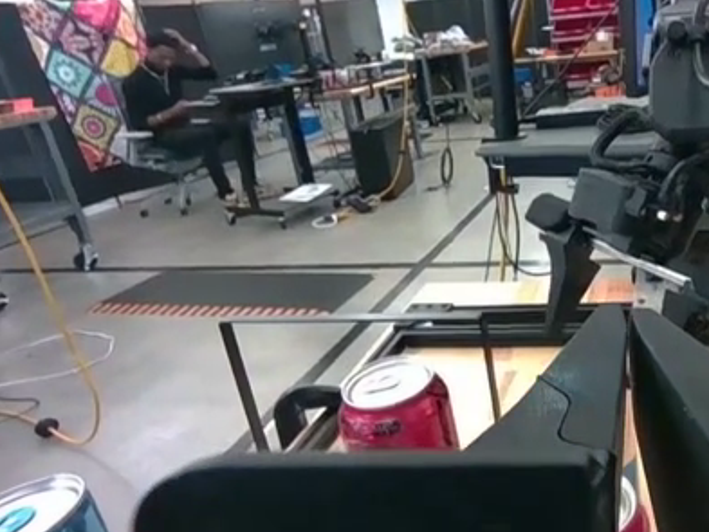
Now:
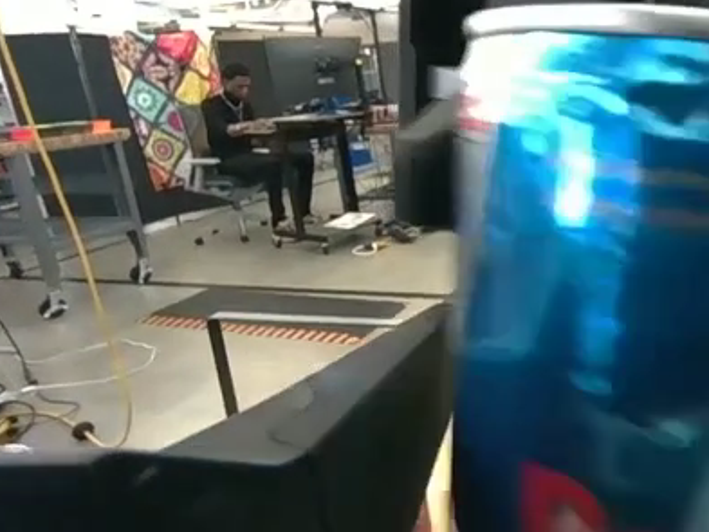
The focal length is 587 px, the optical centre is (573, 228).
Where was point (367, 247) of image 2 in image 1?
[326, 219]
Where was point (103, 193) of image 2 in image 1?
[32, 177]
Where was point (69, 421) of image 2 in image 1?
[29, 418]
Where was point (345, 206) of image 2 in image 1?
[299, 177]
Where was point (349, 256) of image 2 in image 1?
[309, 230]
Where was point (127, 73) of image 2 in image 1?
[43, 44]
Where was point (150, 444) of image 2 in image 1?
[123, 435]
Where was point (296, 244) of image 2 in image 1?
[251, 220]
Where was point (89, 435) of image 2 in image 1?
[54, 431]
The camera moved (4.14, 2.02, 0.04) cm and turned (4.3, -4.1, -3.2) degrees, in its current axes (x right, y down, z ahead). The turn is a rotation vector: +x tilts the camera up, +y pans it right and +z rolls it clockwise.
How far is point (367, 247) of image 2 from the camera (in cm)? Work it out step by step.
Same point in image 1: (326, 219)
Lens distortion: small
Corrected for the turn = (326, 219) rotated by (-4.3, 4.1, 3.2) degrees = (374, 250)
Disparity in x = 374 - 367 = 7 px, too small to triangulate
Depth: about 404.9 cm
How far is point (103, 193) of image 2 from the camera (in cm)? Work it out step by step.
Same point in image 1: (32, 177)
Lens distortion: too large to triangulate
Depth: about 369.6 cm
